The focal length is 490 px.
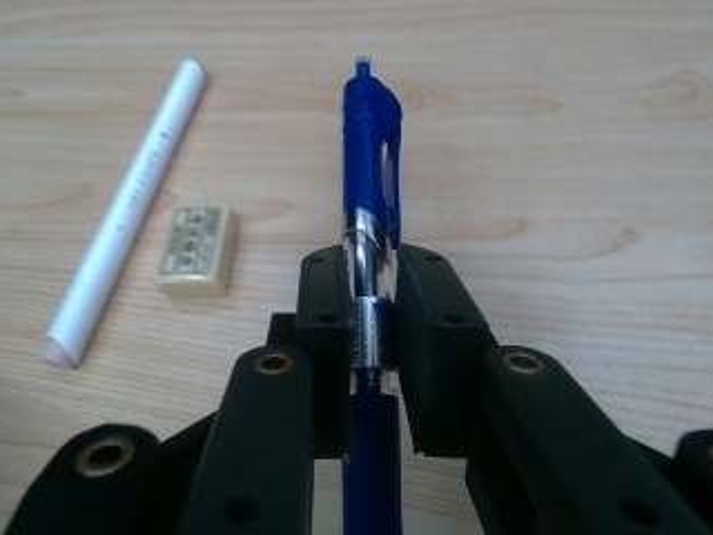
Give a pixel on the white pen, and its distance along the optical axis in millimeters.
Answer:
[128,206], 179 millimeters

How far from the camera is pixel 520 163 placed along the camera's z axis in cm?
18.2

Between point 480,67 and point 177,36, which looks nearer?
point 480,67

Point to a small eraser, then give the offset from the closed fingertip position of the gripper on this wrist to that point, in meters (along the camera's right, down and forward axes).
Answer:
[197,253], offset (-0.055, -0.011, 0.049)

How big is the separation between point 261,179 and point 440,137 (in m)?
0.072

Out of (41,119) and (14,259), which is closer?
(14,259)

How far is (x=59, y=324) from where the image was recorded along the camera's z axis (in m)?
0.154

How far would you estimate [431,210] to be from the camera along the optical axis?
17.6cm

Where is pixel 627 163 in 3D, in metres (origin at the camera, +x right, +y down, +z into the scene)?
(0.095, -0.037, 0.177)

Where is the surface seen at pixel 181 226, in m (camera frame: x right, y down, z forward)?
(-0.062, -0.015, 0.168)

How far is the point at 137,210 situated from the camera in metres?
0.180

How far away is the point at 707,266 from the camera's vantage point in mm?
154

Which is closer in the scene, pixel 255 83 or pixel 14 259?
pixel 14 259

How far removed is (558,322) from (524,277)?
0.056 ft

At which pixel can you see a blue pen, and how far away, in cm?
(370,210), 11.7 cm

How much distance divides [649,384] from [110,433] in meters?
0.137

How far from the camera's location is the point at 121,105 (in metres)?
0.226

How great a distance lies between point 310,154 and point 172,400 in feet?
0.349

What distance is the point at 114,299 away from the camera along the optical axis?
170 millimetres

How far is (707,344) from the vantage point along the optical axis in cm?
14.2
